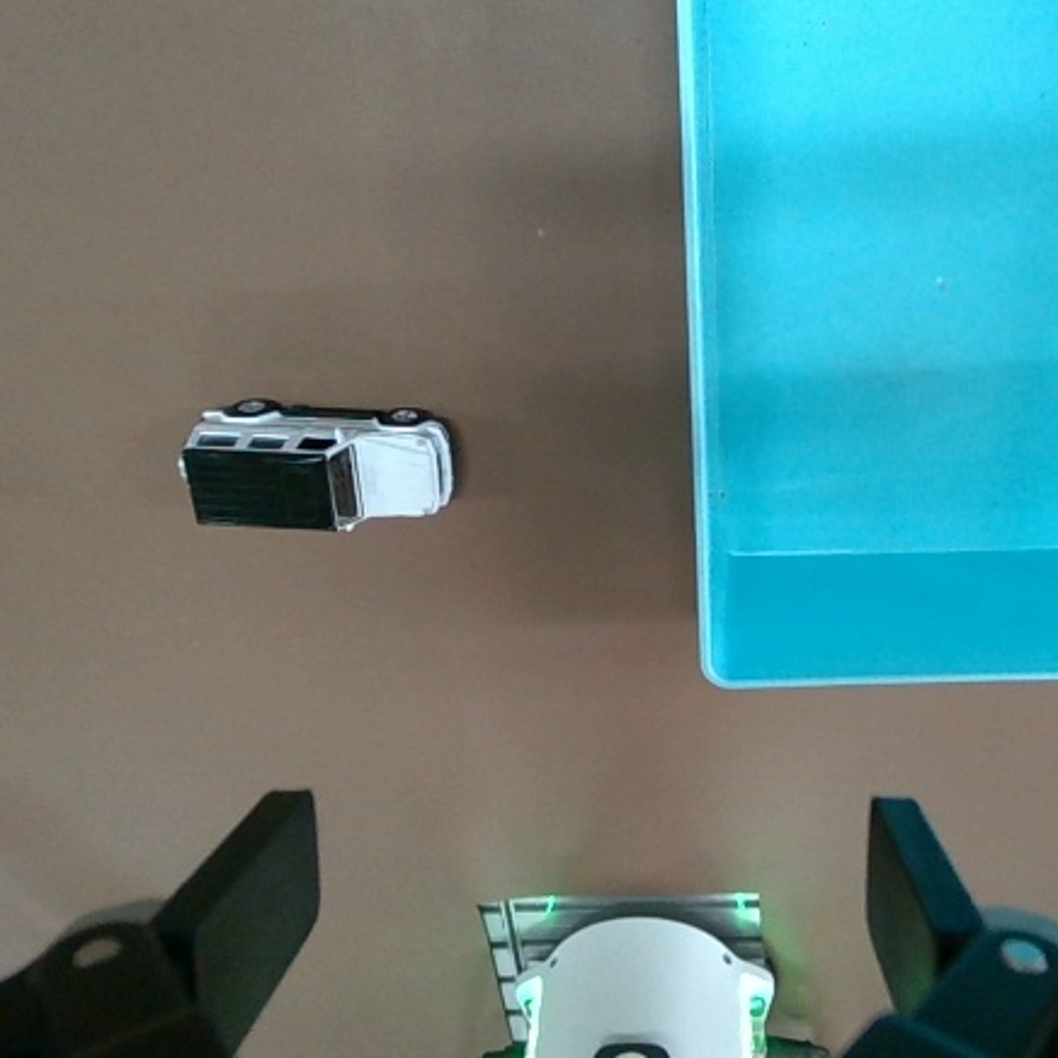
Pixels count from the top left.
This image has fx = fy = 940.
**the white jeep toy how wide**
Around 2.5 inches.

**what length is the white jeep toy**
Around 5.1 inches.

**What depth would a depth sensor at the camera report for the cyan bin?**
Around 17.3 inches.

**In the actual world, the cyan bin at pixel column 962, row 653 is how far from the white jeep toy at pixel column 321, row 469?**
Around 12.4 inches.

